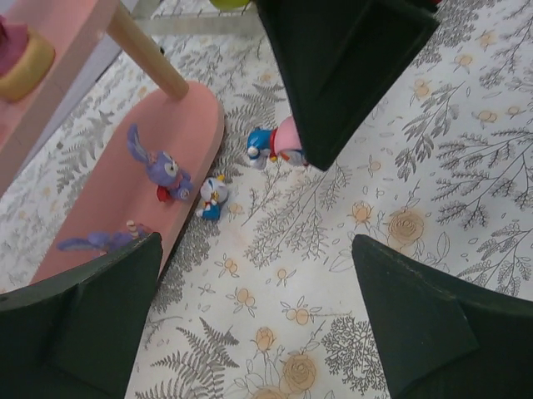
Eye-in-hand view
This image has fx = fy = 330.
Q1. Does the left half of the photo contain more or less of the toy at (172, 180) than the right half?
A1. more

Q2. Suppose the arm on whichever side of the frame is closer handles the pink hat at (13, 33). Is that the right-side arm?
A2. no

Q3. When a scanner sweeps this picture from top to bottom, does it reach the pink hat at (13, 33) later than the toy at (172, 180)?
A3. no

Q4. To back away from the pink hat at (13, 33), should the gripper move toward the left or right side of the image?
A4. right

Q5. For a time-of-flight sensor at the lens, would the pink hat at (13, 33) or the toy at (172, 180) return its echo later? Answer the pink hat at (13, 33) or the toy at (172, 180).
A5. the toy

